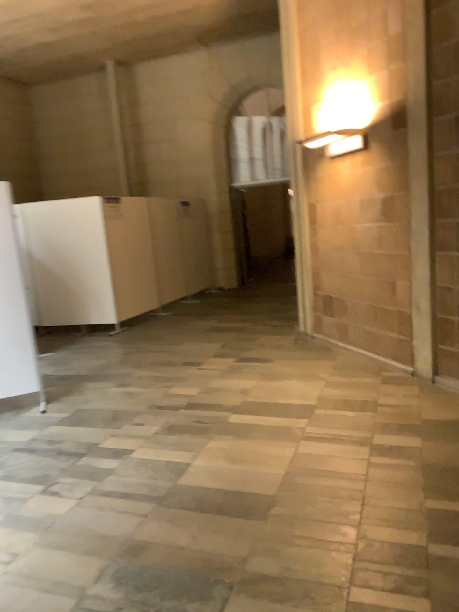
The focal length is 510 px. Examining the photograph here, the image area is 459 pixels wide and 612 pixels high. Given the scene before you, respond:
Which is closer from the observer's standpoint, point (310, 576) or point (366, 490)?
point (310, 576)

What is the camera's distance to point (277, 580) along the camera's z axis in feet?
6.91

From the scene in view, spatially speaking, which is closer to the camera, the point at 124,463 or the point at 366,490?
the point at 366,490

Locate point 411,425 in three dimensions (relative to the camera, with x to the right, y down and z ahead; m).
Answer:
(1.23, 0.83, 3.47)

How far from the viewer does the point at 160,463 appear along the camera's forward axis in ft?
10.4

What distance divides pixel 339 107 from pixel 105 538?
13.2ft

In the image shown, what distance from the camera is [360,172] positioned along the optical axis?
464 cm

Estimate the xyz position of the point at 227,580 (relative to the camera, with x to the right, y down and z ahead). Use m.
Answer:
(-0.01, 1.16, 2.12)

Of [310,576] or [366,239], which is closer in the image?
[310,576]

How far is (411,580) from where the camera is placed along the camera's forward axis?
80.8 inches

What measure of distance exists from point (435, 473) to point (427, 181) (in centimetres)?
220

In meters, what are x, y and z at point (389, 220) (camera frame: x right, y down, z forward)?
(1.38, -0.73, 4.40)

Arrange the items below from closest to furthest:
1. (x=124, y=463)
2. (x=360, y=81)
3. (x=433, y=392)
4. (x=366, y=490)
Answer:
(x=366, y=490), (x=124, y=463), (x=433, y=392), (x=360, y=81)

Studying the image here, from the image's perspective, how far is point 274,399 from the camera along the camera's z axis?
162 inches

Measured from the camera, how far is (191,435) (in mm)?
3555

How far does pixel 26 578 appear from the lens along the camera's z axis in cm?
222

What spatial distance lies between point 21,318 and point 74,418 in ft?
3.26

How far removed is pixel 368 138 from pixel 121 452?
130 inches

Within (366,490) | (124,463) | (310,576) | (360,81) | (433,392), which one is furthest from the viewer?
(360,81)

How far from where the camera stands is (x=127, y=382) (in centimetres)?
477

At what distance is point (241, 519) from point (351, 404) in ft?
5.40

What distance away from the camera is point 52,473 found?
10.4 feet

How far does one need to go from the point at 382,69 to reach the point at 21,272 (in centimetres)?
350
